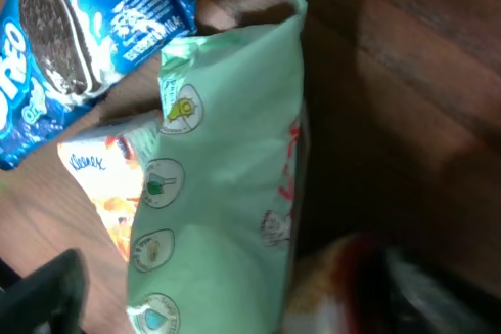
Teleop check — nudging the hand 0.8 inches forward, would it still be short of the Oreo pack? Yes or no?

yes

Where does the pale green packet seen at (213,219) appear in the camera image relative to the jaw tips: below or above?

above

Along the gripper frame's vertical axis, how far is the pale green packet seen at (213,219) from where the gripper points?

up 0.8 inches

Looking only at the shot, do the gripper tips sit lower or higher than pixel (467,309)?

higher

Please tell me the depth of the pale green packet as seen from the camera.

3.3 inches

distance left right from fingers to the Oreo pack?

left 1.7 inches

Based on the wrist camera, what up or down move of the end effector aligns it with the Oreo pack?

up 2.6 inches

